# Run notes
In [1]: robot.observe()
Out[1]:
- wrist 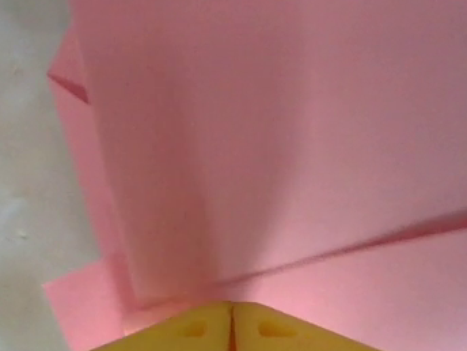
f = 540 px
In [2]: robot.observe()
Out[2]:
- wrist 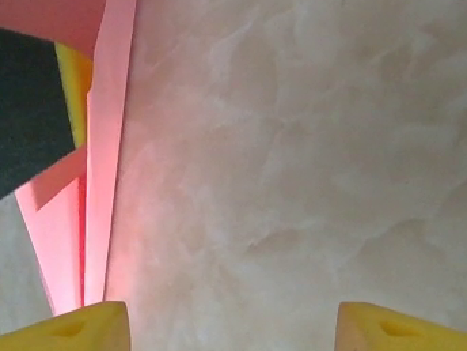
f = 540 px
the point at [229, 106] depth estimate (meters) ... 0.17
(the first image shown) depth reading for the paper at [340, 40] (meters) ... 0.11
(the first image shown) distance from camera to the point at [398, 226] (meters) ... 0.11
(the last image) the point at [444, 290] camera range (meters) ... 0.12
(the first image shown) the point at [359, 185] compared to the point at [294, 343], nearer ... point at [294, 343]
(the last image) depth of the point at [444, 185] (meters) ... 0.12
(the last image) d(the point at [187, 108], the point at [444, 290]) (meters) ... 0.10
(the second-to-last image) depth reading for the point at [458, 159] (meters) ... 0.11
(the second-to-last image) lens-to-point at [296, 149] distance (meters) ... 0.12
